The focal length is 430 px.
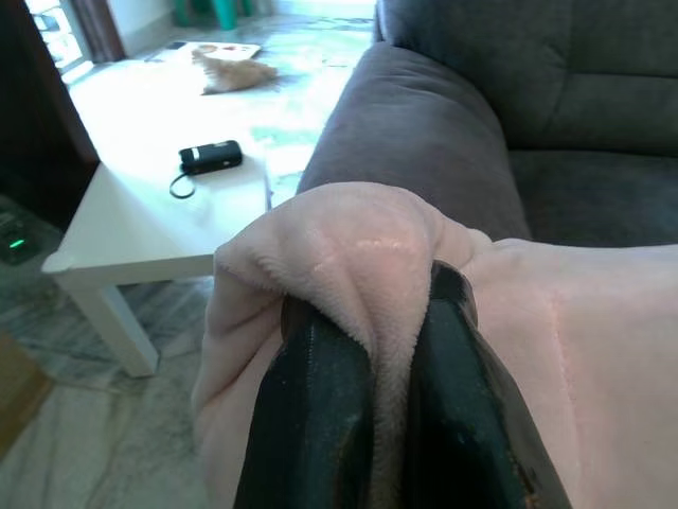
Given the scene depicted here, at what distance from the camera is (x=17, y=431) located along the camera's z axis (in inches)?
33.05

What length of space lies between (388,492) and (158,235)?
71.3 cm

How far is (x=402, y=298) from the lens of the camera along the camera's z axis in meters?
0.063

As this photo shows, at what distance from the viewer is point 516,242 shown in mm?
147

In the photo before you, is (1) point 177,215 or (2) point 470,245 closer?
(2) point 470,245

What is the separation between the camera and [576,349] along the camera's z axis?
98mm

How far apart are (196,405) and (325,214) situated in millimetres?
78

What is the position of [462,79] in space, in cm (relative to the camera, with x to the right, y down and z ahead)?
(19.3, -27.5, 68.0)

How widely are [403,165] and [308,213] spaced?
37.1 cm

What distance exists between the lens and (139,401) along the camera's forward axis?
881 millimetres

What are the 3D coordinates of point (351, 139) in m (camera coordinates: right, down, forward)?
(0.010, -0.126, 0.480)

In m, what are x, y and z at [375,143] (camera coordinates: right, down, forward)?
(0.036, -0.117, 0.463)

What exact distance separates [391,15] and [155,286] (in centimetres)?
83.7

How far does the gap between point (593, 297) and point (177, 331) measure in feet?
3.312

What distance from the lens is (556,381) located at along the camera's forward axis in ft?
0.302

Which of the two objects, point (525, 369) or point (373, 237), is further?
point (525, 369)

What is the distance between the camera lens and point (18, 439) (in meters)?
0.839

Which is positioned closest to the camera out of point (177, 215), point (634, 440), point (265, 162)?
point (634, 440)

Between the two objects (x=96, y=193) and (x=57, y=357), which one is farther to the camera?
(x=57, y=357)

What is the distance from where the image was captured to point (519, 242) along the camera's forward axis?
0.480 ft

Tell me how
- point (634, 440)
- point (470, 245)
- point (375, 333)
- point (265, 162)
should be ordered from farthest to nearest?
point (265, 162)
point (470, 245)
point (634, 440)
point (375, 333)

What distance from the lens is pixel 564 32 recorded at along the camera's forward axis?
0.644 meters

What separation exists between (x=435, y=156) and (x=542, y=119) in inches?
14.11
